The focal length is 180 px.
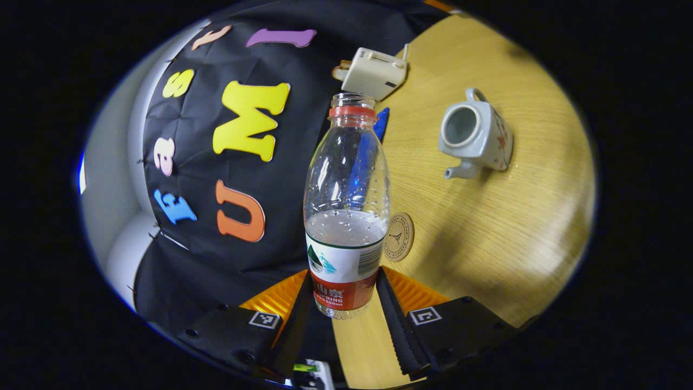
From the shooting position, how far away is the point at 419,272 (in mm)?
205

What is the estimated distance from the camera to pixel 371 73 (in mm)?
330

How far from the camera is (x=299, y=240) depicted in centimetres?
73.1

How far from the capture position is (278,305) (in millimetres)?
80

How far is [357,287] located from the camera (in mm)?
110

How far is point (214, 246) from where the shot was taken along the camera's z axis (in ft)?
2.30

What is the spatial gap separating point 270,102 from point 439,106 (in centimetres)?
57.9

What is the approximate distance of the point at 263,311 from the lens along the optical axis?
0.235 feet

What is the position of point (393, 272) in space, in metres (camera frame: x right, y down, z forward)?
(0.039, 0.068, 0.126)

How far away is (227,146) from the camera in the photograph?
54.6 centimetres

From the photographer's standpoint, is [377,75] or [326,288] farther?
[377,75]

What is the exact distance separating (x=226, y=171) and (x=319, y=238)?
0.71 m

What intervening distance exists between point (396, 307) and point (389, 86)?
0.53m

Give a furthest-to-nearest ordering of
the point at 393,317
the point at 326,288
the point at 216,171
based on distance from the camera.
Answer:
the point at 216,171, the point at 326,288, the point at 393,317

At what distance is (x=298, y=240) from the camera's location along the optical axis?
2.399ft

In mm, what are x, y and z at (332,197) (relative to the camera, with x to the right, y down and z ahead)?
(-7, -1, 95)

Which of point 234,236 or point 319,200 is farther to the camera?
point 234,236

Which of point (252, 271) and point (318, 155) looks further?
point (252, 271)

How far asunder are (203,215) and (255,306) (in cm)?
88.8

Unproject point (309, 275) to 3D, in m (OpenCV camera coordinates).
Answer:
(-0.031, 0.074, 0.132)

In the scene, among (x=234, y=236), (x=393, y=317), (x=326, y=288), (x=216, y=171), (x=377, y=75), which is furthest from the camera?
(x=234, y=236)

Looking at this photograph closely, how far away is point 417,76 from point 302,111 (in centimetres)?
41.7

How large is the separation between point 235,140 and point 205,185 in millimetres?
297
